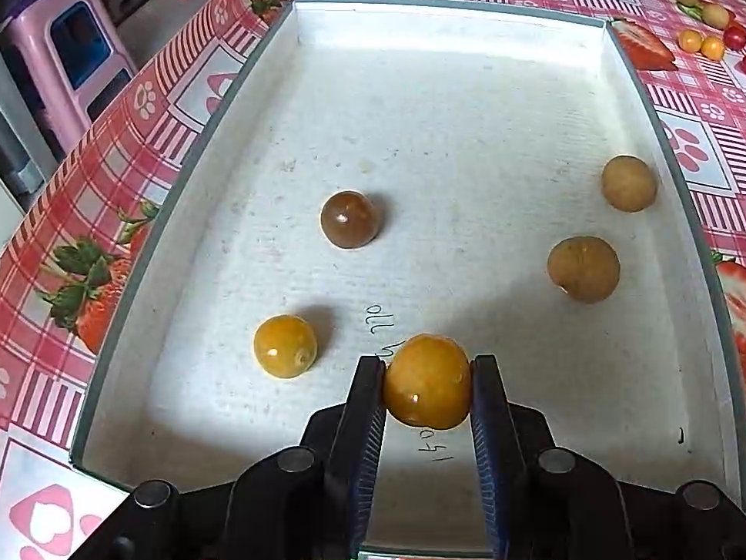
To get to the white tray at (x=424, y=45), which way along the depth axis does the yellow cherry tomato at (x=428, y=390) move, closer to the camera or farther from it?
Answer: Farther
Can you tell me if the yellow cherry tomato at (x=428, y=390) is narrow enough for a gripper that opens to 2 inches?
Answer: Yes
